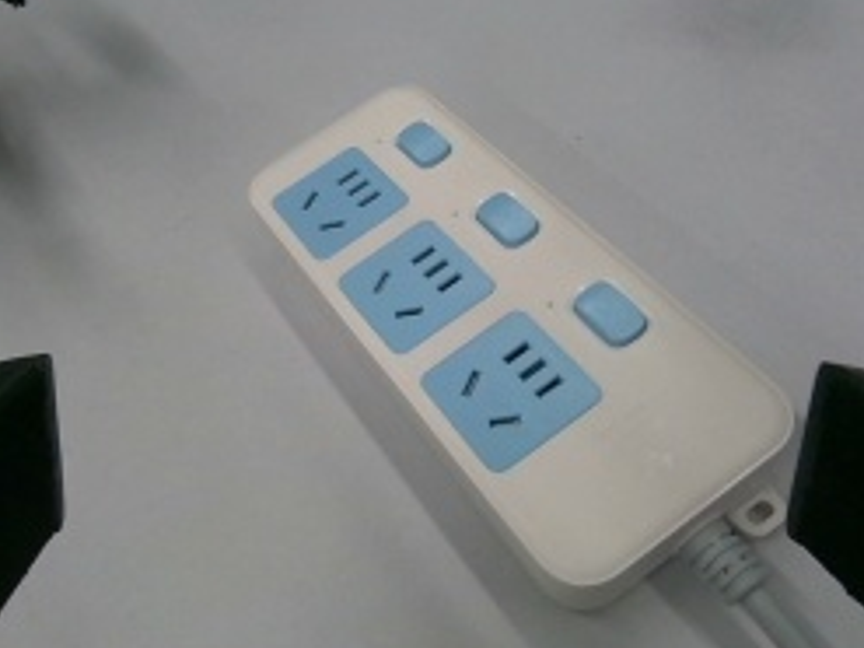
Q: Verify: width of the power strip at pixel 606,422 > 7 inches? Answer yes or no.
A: no
